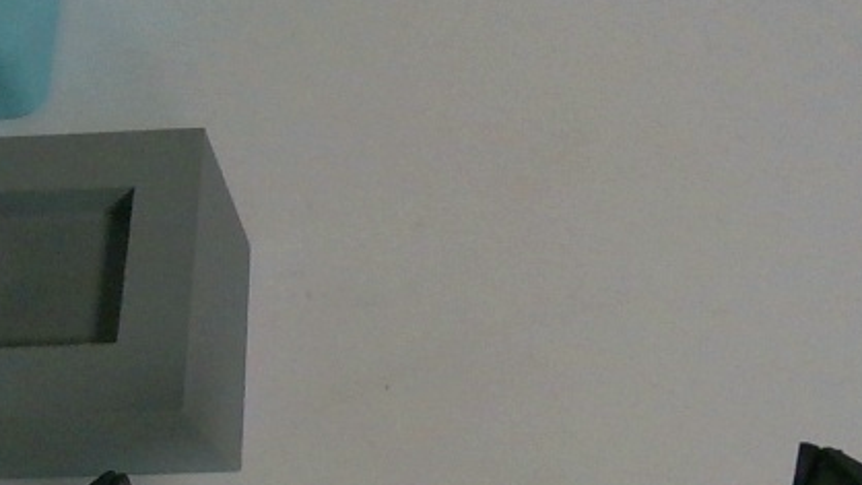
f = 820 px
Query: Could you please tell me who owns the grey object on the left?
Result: I'm sorry, but I can't tell who owns it from the photo.
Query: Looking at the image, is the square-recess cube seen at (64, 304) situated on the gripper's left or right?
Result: left
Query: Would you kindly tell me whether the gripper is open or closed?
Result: It looks open.
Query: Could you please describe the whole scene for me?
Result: A grey block with a square-cornered recess in its face sits at the left edge on a plain, pale surface, partly cut off by the frame. Part of a light blue object shows in the top-left corner, and dark gripper tips appear along the bottom edge. The rest of the surface is mostly empty.
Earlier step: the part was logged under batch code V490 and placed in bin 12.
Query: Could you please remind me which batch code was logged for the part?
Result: The batch code logged for the part was V490.
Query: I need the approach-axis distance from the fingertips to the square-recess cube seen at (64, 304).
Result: approx. 133 millimetres
